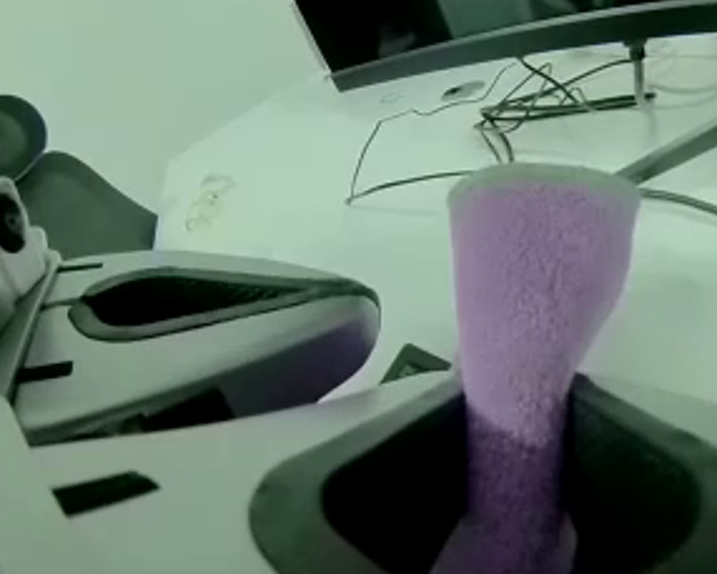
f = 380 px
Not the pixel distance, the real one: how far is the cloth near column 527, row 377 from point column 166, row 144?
2014 mm

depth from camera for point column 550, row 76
361 mm

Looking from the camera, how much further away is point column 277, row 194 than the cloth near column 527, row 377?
421 mm

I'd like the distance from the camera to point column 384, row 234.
309 mm

